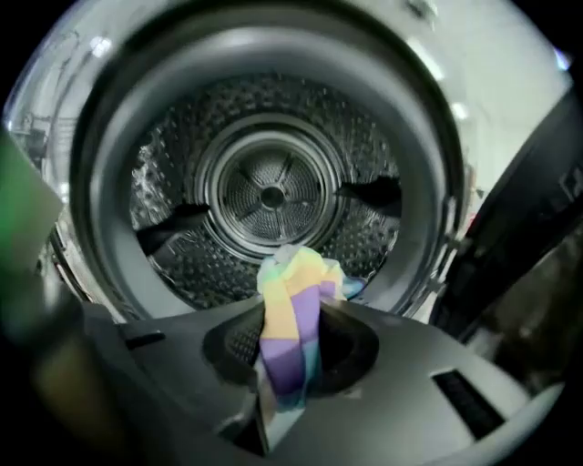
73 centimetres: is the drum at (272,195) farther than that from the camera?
No
